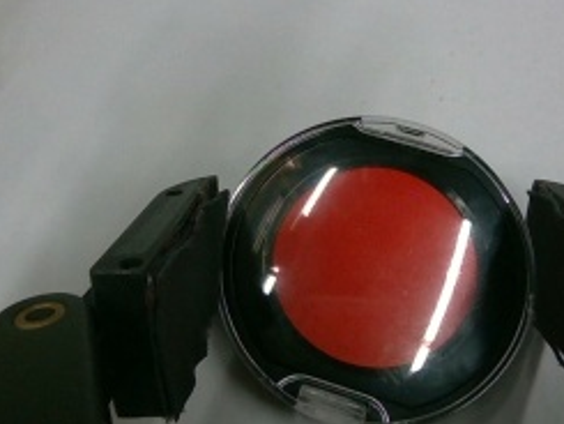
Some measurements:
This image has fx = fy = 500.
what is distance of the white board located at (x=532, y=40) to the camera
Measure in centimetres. 11.8 cm.
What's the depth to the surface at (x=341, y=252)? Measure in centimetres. Its depth is about 8.8 cm.
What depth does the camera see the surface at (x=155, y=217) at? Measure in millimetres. It's about 80 mm away.
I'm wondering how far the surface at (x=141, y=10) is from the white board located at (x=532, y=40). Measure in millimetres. Close to 100 mm.
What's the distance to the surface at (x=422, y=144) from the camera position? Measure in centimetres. About 9.4 cm.
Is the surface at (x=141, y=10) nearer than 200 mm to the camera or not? yes
